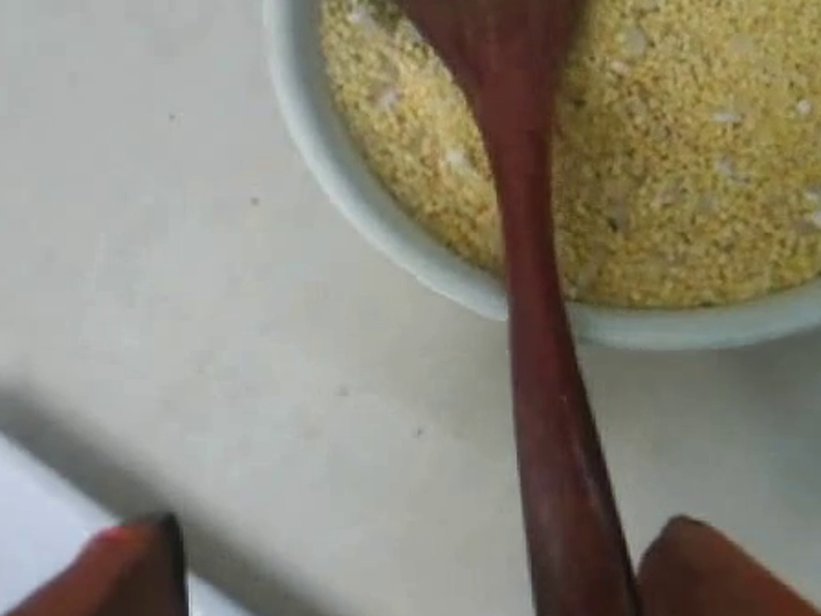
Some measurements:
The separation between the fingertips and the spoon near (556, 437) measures 1in.
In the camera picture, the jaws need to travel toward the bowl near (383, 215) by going up.
